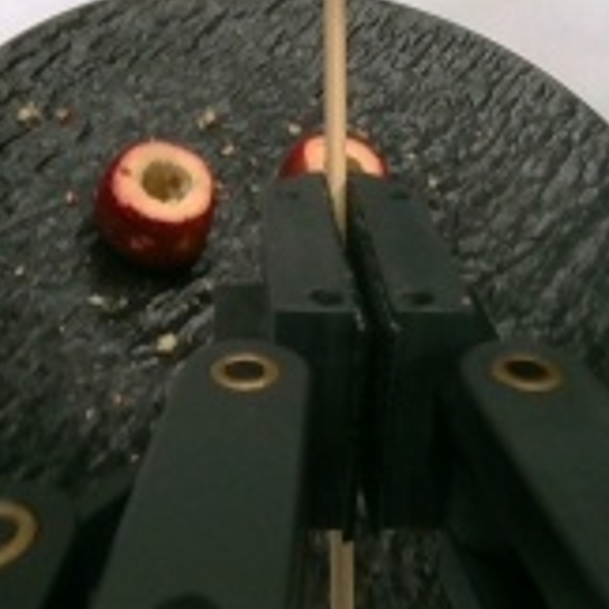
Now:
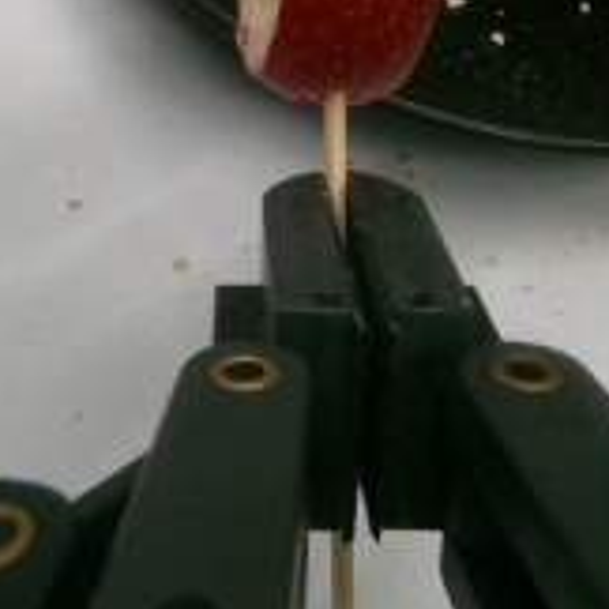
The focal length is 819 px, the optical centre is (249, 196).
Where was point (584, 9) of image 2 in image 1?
hidden
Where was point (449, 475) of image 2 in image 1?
on the gripper
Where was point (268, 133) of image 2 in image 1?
hidden
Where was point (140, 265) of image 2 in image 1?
out of view
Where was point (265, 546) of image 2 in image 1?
on the gripper
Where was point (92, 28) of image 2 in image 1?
out of view
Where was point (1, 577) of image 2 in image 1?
on the gripper
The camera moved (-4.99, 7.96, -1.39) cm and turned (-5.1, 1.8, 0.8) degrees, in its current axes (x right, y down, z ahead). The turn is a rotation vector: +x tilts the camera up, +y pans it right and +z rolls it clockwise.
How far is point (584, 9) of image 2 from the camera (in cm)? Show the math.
Match in image 1: hidden, so can't triangulate
Depth by eye ≈ 20.6 cm
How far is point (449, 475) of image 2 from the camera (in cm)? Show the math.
Match in image 1: it moves with the camera, so can't triangulate
Depth by eye ≈ 7.5 cm
